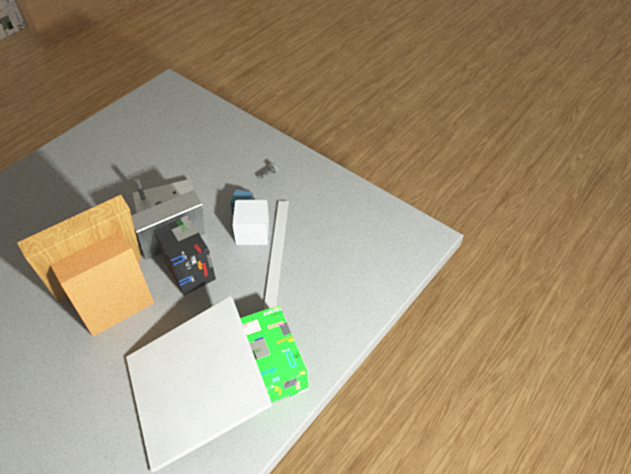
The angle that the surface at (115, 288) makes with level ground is 90 deg.
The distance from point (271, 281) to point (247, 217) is 10.6 cm.
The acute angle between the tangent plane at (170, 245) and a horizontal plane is 1 deg.
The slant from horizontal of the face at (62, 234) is 20 deg.
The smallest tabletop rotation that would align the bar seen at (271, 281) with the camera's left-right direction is 86 deg.
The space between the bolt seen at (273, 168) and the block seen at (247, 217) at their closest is 8.6 cm.
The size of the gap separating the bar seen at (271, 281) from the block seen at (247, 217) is 0.9 cm.
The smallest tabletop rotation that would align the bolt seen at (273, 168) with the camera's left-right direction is 44 deg.
